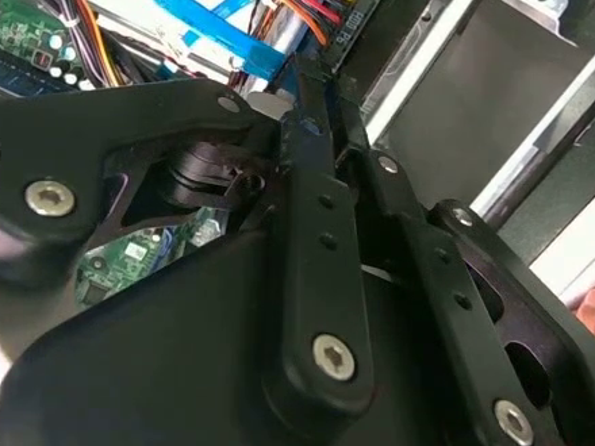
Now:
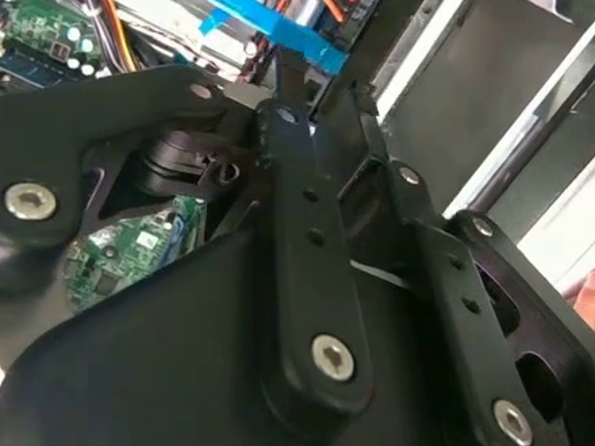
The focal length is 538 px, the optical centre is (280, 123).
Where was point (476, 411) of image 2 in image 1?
on the gripper
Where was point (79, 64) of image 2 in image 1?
[61, 73]
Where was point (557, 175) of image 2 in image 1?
[558, 210]
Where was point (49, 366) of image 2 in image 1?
on the gripper
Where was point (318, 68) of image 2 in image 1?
hidden
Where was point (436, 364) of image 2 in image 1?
on the gripper
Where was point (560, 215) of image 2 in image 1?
hidden
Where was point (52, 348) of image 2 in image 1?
on the gripper
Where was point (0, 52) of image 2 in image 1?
out of view
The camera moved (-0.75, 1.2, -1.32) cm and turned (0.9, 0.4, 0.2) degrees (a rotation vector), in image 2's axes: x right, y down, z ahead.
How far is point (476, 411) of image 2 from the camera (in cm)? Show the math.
Same point in image 1: it moves with the camera, so can't triangulate
Depth by eye ~ 6.7 cm
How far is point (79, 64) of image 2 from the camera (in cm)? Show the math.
Same point in image 1: (61, 73)
Lens distortion: small
With the camera's turn undone = (61, 73) rotated by (-0.9, -0.4, -0.2) degrees = (57, 82)
Parallax in x = 57 - 79 = -22 px
Pixels from centre = 57 - 280 = -223 px
Depth = (focal length * move right - pixels from centre * move ahead) / parallax = (538 * (-0.75) - (-223) * (-1.32)) / (-22) = (-403.5 - 294.36) / (-22) = -697.86 / (-22) = 31.7 cm
